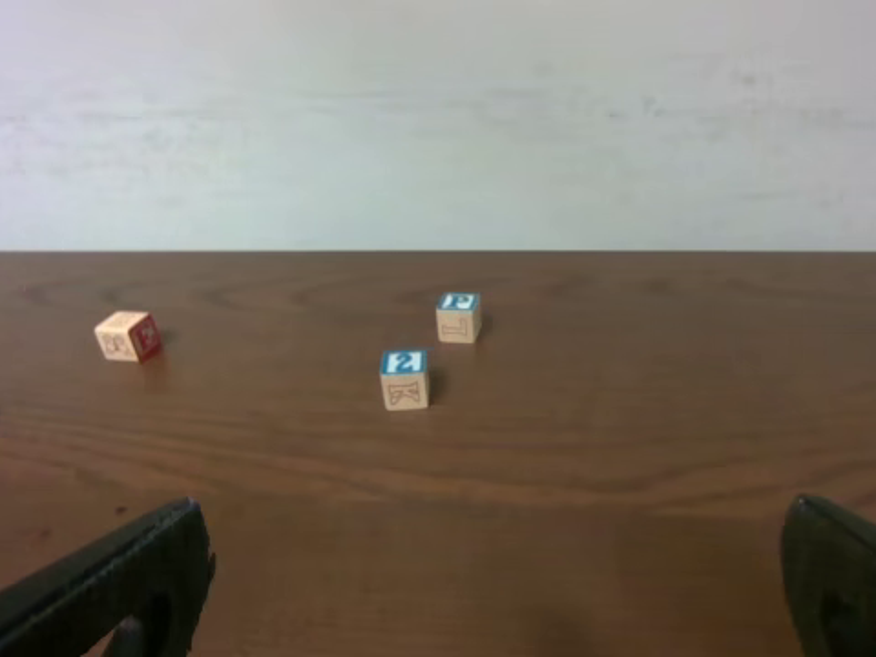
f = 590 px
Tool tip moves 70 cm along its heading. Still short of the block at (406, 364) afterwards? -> no
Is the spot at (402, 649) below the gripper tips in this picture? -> yes
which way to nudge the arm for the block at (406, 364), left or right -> left
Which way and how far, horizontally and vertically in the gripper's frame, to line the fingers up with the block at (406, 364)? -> left: 5.7 cm, then down: 11.9 cm
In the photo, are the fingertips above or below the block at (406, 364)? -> below
